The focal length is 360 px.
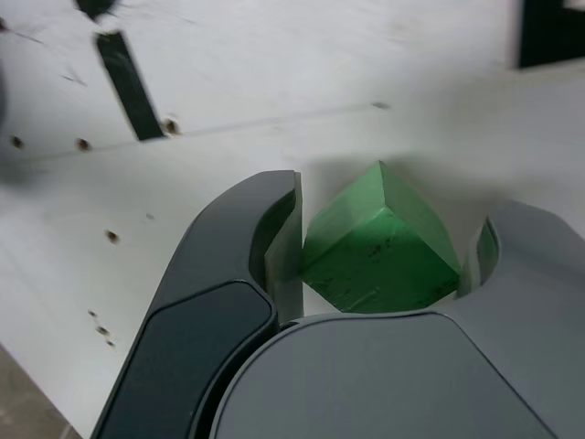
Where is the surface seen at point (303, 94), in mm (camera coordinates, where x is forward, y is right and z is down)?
(167, 7, -59)

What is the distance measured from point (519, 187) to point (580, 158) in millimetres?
25

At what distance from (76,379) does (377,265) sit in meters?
0.42

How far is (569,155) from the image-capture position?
153 millimetres

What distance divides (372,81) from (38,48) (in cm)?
17.6

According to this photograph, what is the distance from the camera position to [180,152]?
0.20 meters

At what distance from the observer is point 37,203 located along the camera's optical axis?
255 mm

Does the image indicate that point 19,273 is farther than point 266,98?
Yes

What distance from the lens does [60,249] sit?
0.28m

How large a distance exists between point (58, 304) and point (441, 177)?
0.33m

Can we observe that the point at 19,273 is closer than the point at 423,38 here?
No

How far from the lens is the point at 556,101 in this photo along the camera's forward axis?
0.470ft

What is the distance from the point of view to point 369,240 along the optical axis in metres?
0.11

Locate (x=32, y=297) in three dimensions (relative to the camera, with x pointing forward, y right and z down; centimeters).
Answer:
(32.4, -23.6, 7.1)

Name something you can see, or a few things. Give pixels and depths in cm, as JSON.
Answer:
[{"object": "green cube", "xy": [379, 241], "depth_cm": 10.5}]

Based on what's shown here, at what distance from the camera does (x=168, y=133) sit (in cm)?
19.6

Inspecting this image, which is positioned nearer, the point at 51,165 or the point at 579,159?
the point at 579,159

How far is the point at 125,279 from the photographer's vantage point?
27.4 centimetres
